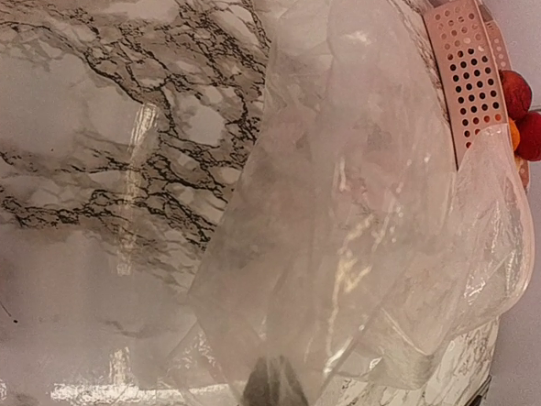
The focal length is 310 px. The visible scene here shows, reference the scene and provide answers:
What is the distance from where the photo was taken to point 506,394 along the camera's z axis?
0.55m

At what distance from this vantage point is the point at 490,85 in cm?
29.3

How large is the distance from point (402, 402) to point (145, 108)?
37.2 cm

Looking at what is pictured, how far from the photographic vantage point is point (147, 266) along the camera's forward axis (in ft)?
0.44

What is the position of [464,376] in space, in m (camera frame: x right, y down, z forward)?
(0.355, 0.315, 0.427)

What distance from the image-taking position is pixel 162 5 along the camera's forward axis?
0.452ft

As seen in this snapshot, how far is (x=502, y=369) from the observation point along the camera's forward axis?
22.92 inches

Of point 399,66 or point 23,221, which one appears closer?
point 23,221

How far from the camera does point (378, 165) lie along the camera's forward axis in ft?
0.79

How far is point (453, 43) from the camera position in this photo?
31.6 centimetres

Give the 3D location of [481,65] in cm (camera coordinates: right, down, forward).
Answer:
(26.0, -17.1, 29.4)

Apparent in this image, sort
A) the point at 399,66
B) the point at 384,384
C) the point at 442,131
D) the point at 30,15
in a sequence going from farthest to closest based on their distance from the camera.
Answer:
1. the point at 442,131
2. the point at 399,66
3. the point at 384,384
4. the point at 30,15

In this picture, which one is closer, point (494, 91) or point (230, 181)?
point (230, 181)

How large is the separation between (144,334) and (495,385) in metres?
0.92

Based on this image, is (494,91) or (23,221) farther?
(494,91)

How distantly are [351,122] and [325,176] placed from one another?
5.5 cm

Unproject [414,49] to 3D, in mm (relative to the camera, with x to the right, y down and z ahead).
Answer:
(170, -183, 308)

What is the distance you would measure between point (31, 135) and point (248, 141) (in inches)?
4.40

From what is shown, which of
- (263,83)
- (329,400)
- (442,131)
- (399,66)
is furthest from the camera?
(442,131)

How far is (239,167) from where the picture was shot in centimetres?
16.5

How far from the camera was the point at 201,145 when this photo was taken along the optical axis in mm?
152

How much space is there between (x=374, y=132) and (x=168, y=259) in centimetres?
18.8

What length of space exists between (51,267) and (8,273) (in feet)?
0.07
